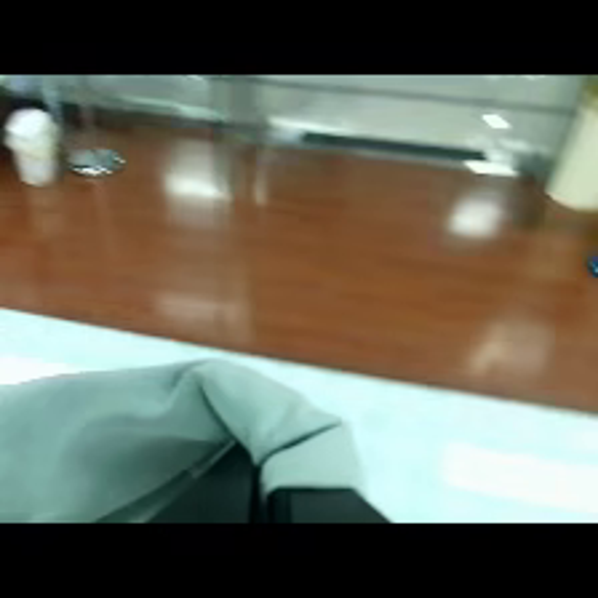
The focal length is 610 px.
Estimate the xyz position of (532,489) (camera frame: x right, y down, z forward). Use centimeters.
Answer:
(34.3, 19.9, 77.2)

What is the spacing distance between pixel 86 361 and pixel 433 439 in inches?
20.91

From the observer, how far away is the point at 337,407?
874mm

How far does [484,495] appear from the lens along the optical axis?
2.516ft

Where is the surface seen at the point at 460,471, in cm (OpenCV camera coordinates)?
(26.0, 18.0, 79.2)

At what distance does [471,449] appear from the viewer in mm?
815

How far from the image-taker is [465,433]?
83.5cm

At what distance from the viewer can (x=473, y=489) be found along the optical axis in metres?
0.772

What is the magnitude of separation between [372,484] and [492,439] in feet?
0.607

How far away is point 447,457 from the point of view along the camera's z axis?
2.647 feet

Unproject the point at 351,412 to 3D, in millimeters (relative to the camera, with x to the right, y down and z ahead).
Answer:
(129, 113, 864)

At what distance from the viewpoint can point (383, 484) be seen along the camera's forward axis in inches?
30.54

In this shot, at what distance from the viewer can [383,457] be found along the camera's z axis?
2.644 ft

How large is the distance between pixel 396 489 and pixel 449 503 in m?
0.066

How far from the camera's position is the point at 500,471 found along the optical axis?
31.18 inches
